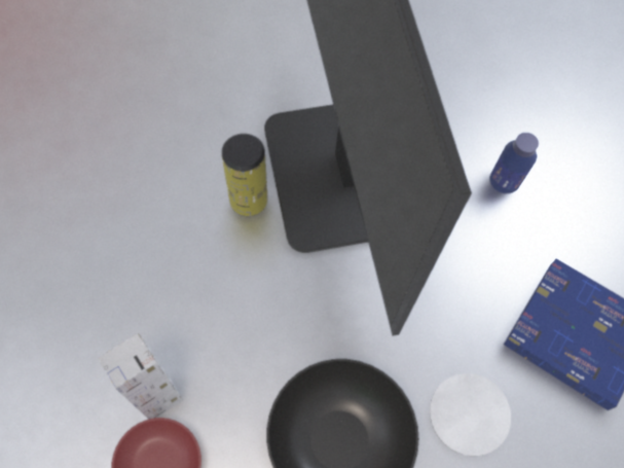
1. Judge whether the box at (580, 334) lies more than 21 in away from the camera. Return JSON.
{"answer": true}
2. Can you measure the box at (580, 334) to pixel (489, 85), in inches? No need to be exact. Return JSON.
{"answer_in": 16}
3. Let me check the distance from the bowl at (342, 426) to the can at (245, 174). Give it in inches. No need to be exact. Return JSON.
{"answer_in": 13}
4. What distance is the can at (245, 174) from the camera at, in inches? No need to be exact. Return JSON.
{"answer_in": 34}
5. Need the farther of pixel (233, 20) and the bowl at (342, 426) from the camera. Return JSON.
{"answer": "pixel (233, 20)"}
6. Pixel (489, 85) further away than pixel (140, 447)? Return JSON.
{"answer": true}
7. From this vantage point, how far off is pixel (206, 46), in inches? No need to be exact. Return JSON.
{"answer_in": 43}
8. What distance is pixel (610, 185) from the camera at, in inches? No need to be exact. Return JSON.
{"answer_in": 40}
